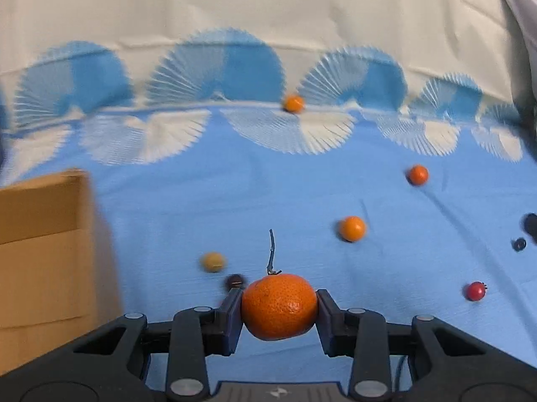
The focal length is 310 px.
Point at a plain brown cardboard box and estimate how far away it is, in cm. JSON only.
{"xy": [35, 272], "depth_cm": 31.1}
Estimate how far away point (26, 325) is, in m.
0.271
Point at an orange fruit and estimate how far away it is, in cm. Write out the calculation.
Pixel: (278, 308)
Edge pixels: (274, 274), (283, 338)
Size in pixels = √((283 - 274)² + (338 - 274)²) = 65 px
Physical size ≈ 2.8 cm
Distance from the camera = focal length · physical size / size in pixels = 310 · 2.8 / 65 = 13.4 cm
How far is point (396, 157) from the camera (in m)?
0.579
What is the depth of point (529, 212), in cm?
55.5
